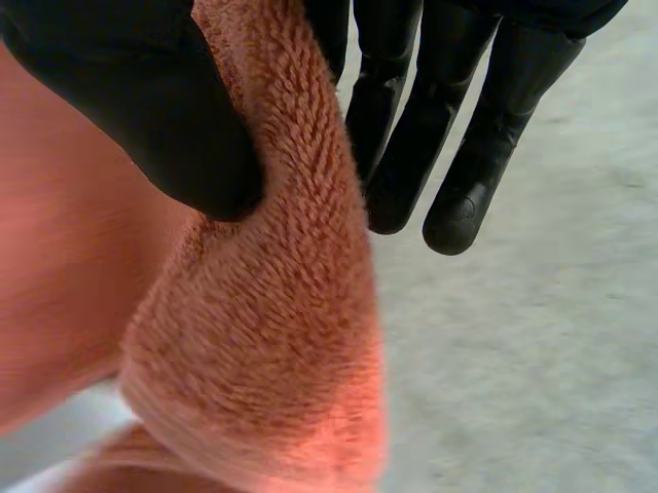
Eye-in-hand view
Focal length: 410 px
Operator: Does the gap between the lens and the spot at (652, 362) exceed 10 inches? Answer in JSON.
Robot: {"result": true}
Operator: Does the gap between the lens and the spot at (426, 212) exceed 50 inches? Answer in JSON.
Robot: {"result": false}
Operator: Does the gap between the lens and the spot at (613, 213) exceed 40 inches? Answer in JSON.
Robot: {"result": false}
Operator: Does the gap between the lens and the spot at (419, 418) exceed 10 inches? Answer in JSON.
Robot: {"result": true}
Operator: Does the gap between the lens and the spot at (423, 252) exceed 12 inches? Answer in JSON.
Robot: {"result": true}
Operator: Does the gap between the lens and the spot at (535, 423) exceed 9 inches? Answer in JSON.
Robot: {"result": true}
